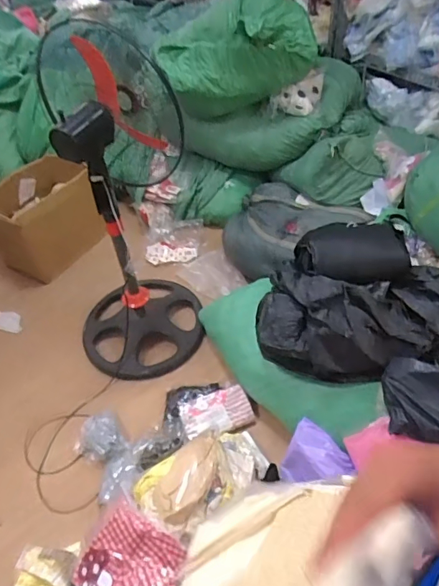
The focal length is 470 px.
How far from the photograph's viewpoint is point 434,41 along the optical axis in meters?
2.080

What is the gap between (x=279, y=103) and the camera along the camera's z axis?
1.951m

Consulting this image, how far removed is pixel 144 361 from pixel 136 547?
710 mm

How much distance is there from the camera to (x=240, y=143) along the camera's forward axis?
208.1cm

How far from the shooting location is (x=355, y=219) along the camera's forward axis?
1825 millimetres

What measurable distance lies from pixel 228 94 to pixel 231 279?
761 millimetres

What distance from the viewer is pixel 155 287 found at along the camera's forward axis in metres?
1.933

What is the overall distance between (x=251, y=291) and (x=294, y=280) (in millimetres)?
301

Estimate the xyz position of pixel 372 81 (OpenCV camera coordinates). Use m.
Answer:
(0.730, -1.007, 2.203)

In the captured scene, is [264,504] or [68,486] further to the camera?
[68,486]

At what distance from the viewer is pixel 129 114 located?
52.94 inches

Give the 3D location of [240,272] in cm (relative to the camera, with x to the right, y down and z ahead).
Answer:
(8.5, -8.6, 194.0)

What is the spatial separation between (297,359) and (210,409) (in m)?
0.358

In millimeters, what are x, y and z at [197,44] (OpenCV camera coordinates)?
(-90, -998, 1872)

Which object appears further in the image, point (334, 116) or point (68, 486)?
point (334, 116)

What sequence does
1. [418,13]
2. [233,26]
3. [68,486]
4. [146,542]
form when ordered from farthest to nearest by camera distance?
[418,13]
[233,26]
[68,486]
[146,542]

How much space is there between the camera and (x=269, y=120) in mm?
1990

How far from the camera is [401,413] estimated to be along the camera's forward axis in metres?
1.223

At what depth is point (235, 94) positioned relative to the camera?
1927 millimetres

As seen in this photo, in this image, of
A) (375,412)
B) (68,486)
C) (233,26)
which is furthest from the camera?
(233,26)

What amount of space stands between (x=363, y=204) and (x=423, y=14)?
1041 mm

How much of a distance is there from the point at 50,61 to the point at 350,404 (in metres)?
1.876

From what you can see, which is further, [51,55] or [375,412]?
[51,55]
